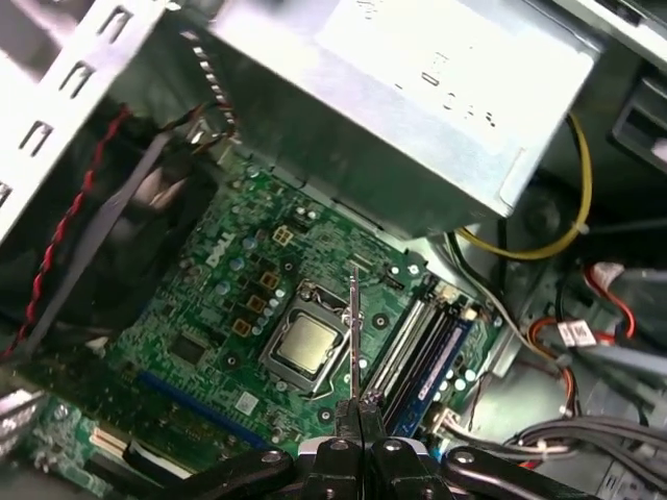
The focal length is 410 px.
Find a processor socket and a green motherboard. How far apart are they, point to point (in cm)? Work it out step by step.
Processor socket: pixel (306, 344), depth ≈ 28.0 cm
Green motherboard: pixel (189, 384), depth ≈ 27.9 cm
Difference in the image plane ≈ 8.5 cm
Depth difference = 28.0 - 27.9 = 0.1 cm
Straight-line distance = sqrt(difference in the image plane^2 + depth difference^2) = sqrt(8.5^2 + 0.1^2) = 8.5 cm
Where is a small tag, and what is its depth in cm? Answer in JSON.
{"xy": [575, 332], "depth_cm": 22.6}
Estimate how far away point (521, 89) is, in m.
0.156
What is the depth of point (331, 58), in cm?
15.0
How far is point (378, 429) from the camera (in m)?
0.126
